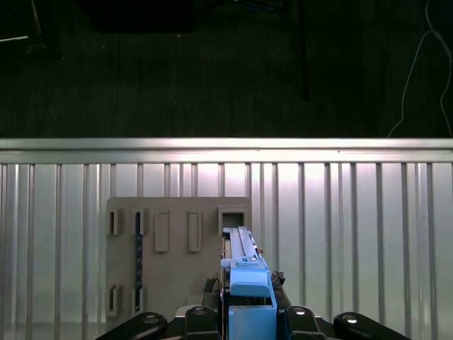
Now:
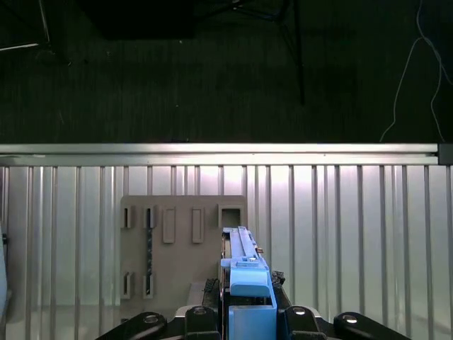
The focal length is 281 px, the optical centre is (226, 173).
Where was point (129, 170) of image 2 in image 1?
[117, 168]
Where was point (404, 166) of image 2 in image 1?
[429, 163]
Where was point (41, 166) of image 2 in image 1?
[16, 164]
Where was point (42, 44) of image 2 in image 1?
[33, 38]
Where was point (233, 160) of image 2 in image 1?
[235, 157]
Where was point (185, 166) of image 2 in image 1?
[181, 163]
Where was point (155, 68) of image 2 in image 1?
[152, 63]
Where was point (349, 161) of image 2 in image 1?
[366, 158]
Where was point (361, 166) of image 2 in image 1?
[380, 163]
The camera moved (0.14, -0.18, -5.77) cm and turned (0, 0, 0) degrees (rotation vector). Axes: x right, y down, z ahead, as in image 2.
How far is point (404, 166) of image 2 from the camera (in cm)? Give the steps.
Same point in image 1: (429, 163)
Lens distortion: small
With the camera's turn undone = (429, 163) rotated by (0, 0, 0) degrees = (429, 163)
Parallax in x = 429 − 404 = 25 px
Pixels from centre = 429 − 226 = 203 px
Depth = (focal length × move right − pixels from centre × move ahead) ÷ parallax = (281 × 0.14 − 203 × (-5.77)) ÷ 25 = (39.34 − (-1171.31)) ÷ 25 = 1210.65 ÷ 25 = 48.4 cm
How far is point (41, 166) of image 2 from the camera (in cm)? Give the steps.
Same point in image 1: (16, 164)
Lens distortion: small
With the camera's turn undone = (16, 164) rotated by (0, 0, 0) degrees = (16, 164)
Parallax in x = 16 − 41 = -25 px
Pixels from centre = 16 − 226 = -210 px
Depth = (focal length × move right − pixels from centre × move ahead) ÷ parallax = (281 × 0.14 − (-210) × (-5.77)) ÷ (-25) = (39.34 − 1211.7) ÷ (-25) = -1172.36 ÷ (-25) = 46.9 cm
